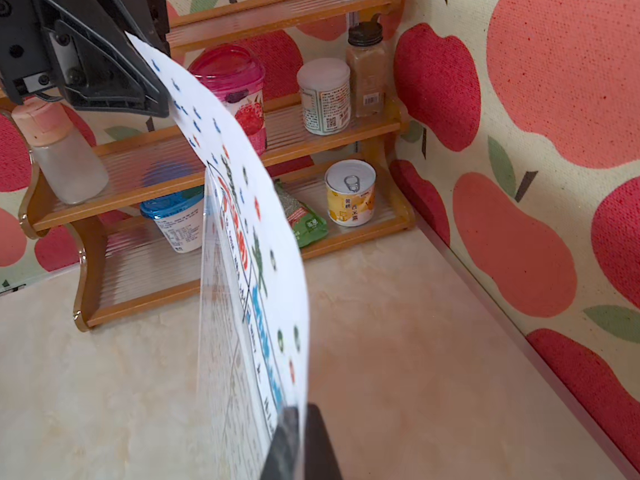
Estimate how far the pink-lidded cup sits to the left or right of the gripper tips. Answer in cm. Reply in plain English.
8.1 cm to the left to line up with the pink-lidded cup.
how much further forward from the fingertips to the pink-lidded cup
Answer in cm. Tell me briefly.
38.8 cm or so.
